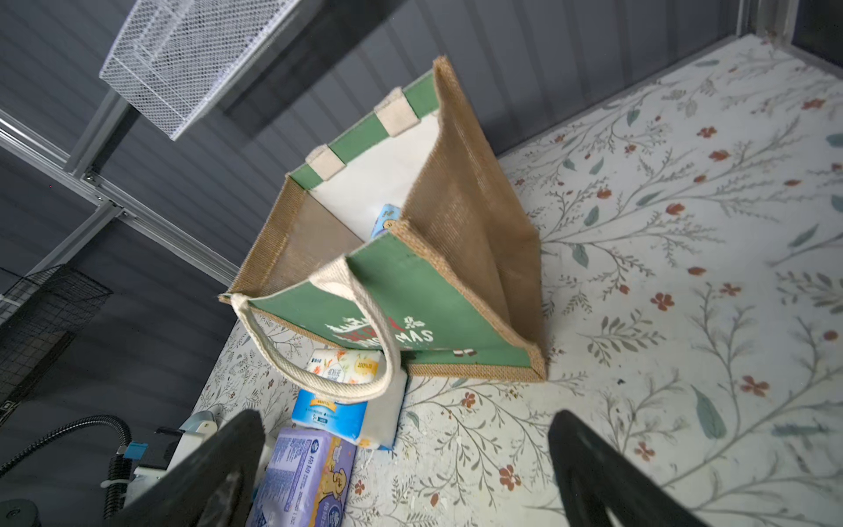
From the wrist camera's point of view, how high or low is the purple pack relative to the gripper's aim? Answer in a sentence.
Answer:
The gripper's vertical error to the purple pack, expressed in its own frame, is 26.0 centimeters down.
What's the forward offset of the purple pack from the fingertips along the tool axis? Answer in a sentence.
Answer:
Moving straight along its axis, the tool tip reaches the level of the purple pack after 11.4 centimeters.
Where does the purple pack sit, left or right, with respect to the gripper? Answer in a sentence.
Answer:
The side of the gripper that the purple pack is on is the left.
